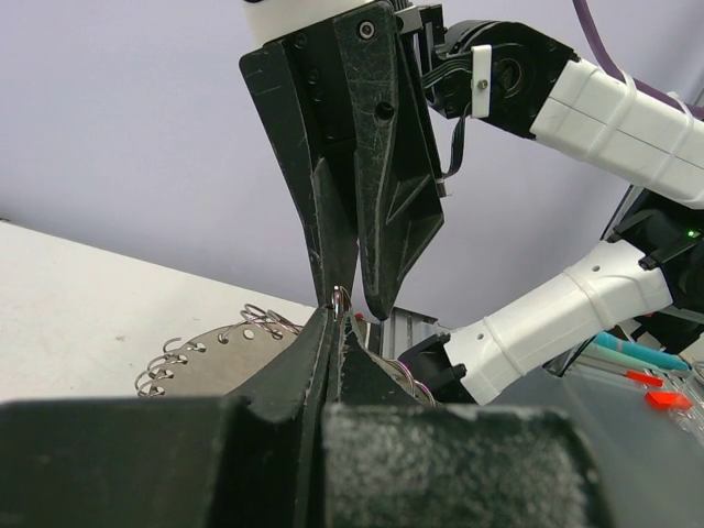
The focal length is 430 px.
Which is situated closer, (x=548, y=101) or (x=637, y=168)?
(x=548, y=101)

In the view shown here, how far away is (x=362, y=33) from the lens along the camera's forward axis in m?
0.165

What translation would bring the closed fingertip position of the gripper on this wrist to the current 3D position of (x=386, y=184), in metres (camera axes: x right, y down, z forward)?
(0.019, -0.050, 0.021)

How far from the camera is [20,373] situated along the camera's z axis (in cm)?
46.2

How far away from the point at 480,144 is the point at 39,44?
65.2cm

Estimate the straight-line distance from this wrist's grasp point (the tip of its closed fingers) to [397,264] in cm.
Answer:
4.6

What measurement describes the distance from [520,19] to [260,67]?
0.473 m

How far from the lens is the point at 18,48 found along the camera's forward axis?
2.046 feet

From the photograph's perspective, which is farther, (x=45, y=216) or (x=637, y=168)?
(x=45, y=216)

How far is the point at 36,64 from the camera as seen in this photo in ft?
2.070

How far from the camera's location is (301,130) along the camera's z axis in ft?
0.591

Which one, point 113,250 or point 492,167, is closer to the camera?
point 492,167

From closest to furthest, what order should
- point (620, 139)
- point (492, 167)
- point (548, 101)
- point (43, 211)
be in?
point (548, 101) < point (620, 139) < point (492, 167) < point (43, 211)

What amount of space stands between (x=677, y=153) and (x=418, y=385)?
0.914 feet

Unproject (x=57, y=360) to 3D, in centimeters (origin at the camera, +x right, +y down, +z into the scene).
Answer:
(-33.3, 10.4, 48.8)

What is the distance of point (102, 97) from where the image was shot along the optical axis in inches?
25.33

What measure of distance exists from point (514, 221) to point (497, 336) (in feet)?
1.057

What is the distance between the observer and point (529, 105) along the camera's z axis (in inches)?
10.64

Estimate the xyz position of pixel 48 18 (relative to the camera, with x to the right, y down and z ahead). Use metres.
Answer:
(-0.422, -0.351, 0.600)

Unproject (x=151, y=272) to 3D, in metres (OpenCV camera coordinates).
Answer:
(-0.313, 0.005, 0.679)

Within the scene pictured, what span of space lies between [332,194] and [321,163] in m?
0.014

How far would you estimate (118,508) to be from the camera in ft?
0.096

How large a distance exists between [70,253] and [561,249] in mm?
770

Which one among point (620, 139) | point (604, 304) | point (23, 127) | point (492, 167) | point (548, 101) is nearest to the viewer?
point (548, 101)

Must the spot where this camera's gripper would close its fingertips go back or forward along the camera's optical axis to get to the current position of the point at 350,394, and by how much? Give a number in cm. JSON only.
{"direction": "back", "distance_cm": 7.1}

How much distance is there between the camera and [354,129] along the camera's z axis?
0.190m

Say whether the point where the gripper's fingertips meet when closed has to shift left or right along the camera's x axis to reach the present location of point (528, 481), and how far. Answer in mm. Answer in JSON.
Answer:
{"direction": "right", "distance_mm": 17}
